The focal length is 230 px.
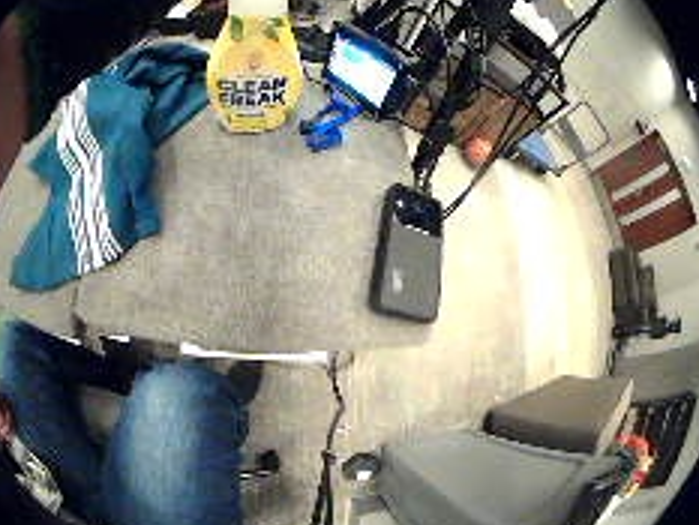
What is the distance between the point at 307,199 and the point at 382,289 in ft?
0.40

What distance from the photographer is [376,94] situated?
0.889 ft

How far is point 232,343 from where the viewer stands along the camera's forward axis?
6.95 inches

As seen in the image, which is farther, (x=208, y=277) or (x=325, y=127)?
(x=325, y=127)

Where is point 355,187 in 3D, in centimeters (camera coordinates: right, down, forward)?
(0.8, -8.8, 25.8)

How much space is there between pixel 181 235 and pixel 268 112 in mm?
163

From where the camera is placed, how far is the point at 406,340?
22.4 cm

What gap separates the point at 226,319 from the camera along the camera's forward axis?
18.0 cm

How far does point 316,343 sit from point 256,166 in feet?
0.65

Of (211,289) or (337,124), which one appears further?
(337,124)

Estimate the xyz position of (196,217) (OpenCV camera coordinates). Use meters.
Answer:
(-0.152, -0.046, 0.195)

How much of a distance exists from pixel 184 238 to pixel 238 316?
0.311ft

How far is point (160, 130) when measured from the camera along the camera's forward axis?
0.19m

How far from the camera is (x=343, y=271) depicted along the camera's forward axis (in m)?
0.23

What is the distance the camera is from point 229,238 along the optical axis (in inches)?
7.89

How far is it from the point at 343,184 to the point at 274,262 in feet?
0.39

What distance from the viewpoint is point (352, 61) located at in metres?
0.25

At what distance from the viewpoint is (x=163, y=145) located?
199mm

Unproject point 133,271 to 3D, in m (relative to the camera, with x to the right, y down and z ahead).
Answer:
(-0.208, 0.008, 0.161)

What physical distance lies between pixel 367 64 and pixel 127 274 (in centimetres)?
37.5
